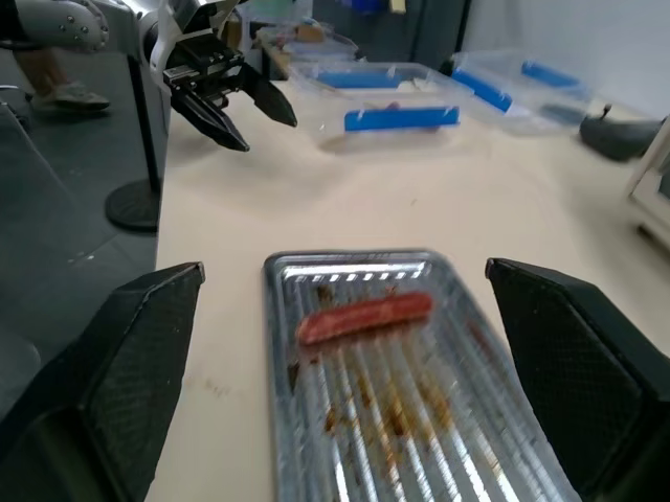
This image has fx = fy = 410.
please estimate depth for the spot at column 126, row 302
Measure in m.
about 0.071 m
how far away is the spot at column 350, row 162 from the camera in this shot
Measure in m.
about 0.482 m
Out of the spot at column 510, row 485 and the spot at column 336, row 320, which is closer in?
the spot at column 510, row 485
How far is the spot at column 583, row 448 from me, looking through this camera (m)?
about 0.065 m
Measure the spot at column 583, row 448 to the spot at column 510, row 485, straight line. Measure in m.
about 0.158 m
